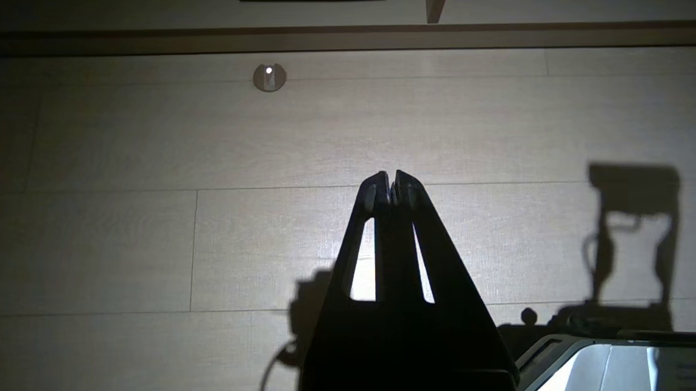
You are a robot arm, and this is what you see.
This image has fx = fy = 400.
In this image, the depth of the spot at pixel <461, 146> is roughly 673 millimeters.
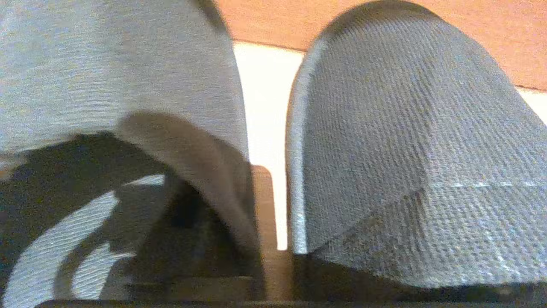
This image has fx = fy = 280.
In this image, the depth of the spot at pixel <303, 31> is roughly 151 millimeters.
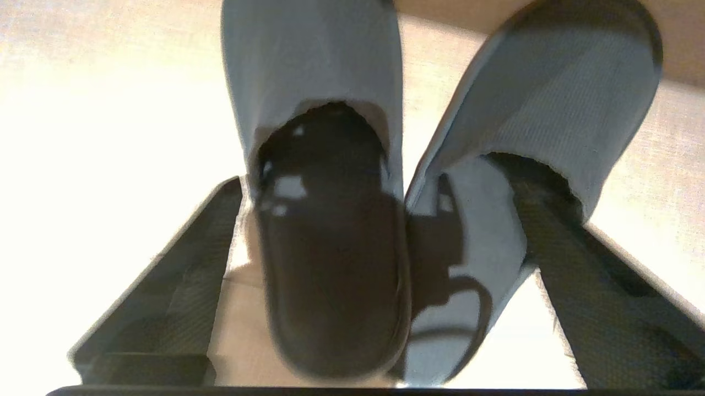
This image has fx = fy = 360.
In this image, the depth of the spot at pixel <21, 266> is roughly 208 millimeters.
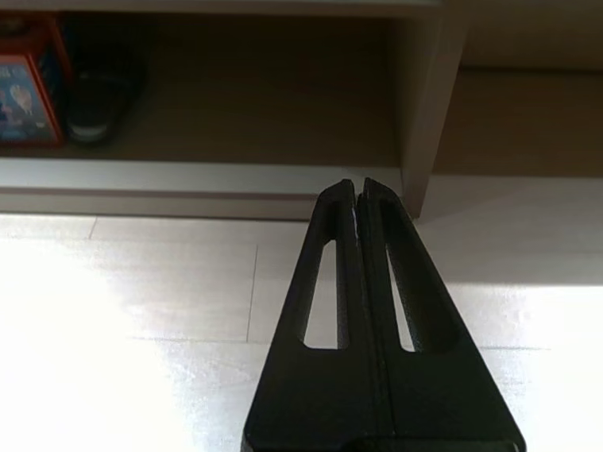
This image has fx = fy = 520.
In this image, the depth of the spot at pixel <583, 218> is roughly 978 millimeters.
